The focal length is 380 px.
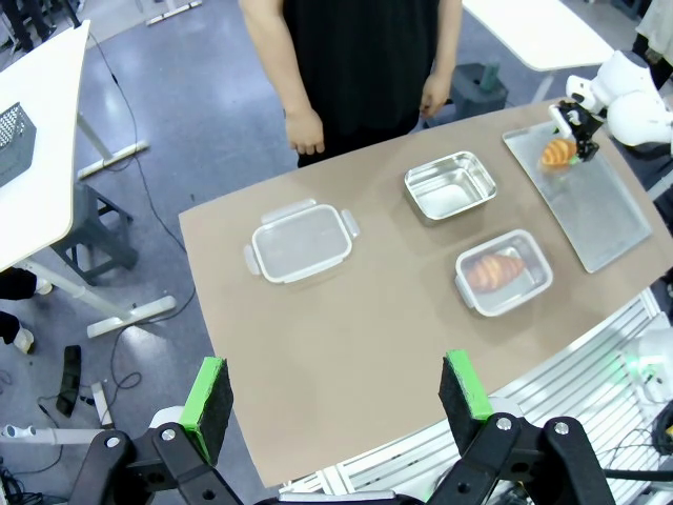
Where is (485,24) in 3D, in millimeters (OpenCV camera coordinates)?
(531, -832, 1111)

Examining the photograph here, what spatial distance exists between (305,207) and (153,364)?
3.989 feet

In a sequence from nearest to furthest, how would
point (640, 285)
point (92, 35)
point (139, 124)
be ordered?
point (640, 285) < point (139, 124) < point (92, 35)

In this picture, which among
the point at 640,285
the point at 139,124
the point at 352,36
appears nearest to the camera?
the point at 352,36

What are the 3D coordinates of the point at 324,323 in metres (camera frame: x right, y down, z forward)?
(-0.023, 0.123, 0.711)

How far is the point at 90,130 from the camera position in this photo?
1.678 meters

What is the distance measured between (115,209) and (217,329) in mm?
1355

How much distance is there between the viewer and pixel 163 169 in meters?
1.920

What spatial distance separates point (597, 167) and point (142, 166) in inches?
83.93

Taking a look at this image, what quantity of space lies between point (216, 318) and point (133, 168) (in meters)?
1.660

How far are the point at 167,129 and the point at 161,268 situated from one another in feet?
2.891

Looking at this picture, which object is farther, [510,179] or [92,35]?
[92,35]

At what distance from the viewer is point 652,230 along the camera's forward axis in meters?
0.777

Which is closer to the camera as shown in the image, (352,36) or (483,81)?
(352,36)

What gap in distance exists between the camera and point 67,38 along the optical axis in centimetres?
117.5

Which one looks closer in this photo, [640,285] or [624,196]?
[640,285]

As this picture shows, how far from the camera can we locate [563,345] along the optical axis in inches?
26.92

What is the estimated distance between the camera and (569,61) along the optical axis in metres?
1.049

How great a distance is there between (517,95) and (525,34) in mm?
1199

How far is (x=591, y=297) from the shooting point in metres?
0.723

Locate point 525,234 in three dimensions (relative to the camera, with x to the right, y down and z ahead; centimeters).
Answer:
(38.5, -4.9, 71.2)

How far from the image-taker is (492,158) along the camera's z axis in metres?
0.858

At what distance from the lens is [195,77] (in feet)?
7.172
